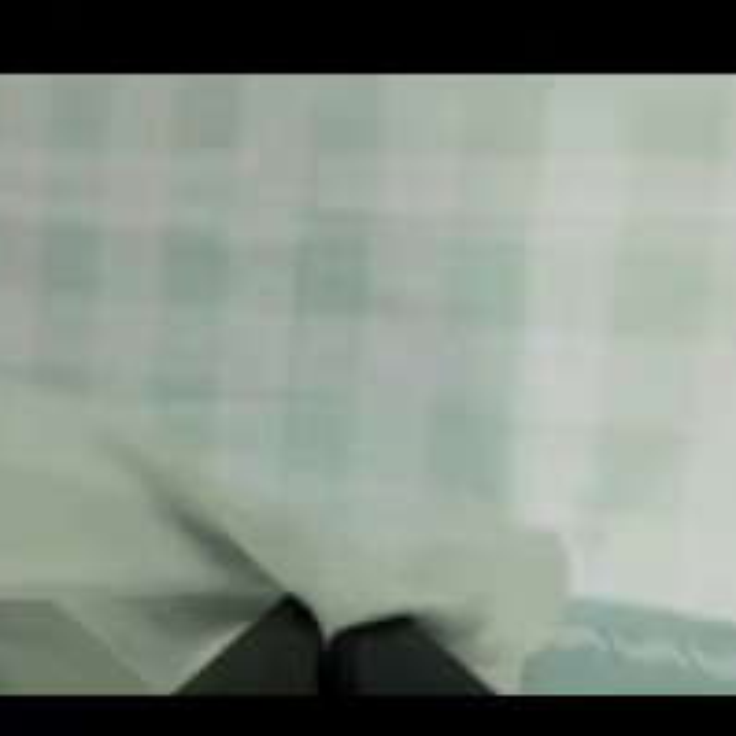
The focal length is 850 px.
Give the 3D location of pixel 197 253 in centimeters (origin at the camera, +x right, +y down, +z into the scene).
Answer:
(-9.4, -6.3, 46.9)

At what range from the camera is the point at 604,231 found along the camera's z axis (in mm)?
416

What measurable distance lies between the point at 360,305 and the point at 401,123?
94mm

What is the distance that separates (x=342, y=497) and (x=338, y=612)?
27.6cm

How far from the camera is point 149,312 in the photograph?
47.6cm

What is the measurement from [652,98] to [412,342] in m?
0.158

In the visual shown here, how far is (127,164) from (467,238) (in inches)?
7.79

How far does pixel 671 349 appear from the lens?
40.4 centimetres

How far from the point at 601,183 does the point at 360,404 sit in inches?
6.24

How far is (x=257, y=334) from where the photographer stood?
459 mm

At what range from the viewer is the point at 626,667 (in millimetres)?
393

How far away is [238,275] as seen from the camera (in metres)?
0.463

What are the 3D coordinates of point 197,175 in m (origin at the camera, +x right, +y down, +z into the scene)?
(-0.094, -0.106, 0.471)

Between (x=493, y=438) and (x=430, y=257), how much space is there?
0.318ft

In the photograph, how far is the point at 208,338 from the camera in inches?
18.36

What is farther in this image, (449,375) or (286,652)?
(449,375)

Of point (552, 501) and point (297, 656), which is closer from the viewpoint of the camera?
point (297, 656)

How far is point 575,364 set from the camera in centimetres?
41.4

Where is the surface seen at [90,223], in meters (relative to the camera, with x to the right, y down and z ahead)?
(-0.159, -0.083, 0.486)

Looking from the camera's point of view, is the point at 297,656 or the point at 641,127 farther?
the point at 641,127

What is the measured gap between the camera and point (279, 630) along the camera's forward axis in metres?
0.152
